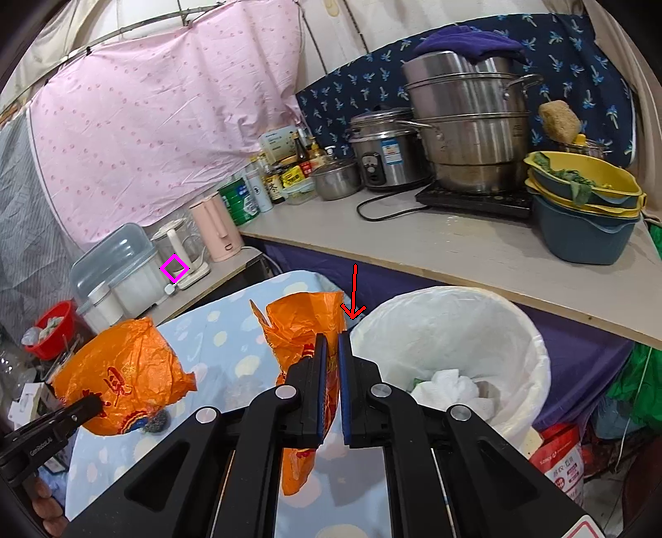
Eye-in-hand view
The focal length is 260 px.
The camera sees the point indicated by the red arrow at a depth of 629 millimetres.
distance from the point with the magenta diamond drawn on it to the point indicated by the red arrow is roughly 698 millimetres
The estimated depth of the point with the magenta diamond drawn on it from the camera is 845 millimetres.
